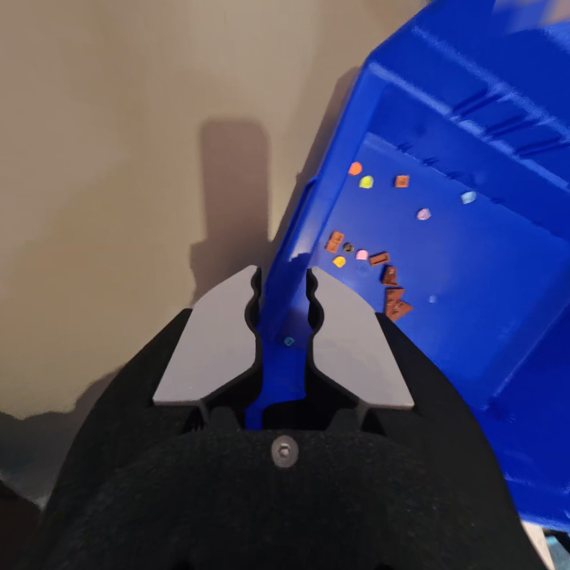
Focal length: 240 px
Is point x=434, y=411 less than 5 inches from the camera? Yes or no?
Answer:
yes
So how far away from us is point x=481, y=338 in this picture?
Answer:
9.4 inches
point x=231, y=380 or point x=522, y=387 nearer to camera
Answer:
point x=231, y=380
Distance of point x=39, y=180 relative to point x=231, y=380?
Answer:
8.2 inches
